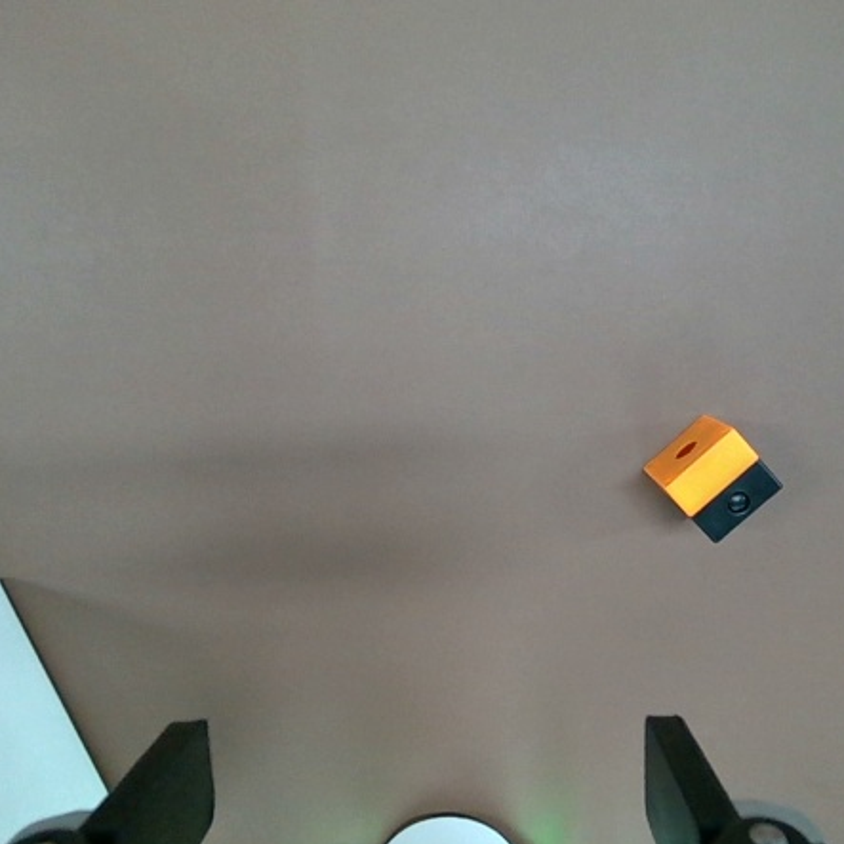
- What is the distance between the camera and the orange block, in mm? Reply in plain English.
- The depth is 576 mm.
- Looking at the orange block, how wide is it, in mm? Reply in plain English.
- The orange block: about 71 mm.
